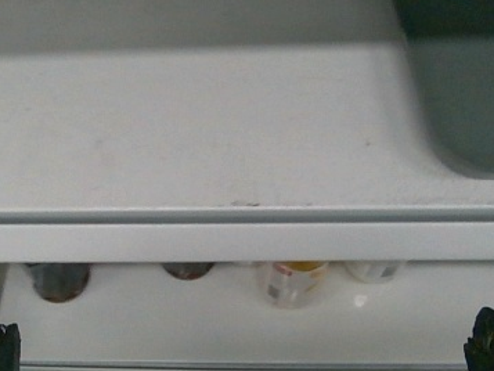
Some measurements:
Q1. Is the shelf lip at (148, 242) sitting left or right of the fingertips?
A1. Left.

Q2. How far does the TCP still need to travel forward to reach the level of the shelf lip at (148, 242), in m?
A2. 0.184m.

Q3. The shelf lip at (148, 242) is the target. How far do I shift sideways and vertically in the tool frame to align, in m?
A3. 0.029m left; 0.102m down.

